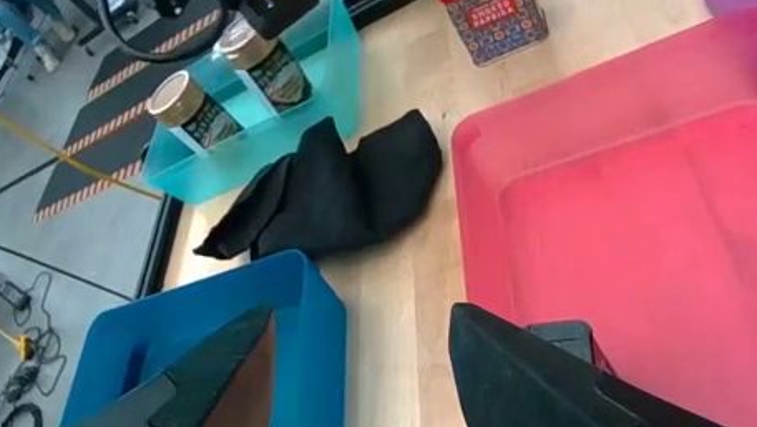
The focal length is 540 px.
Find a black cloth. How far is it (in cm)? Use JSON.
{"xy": [332, 186], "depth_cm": 43.3}
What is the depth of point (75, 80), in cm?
413.5
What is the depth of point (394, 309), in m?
0.400
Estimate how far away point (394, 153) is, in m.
0.443
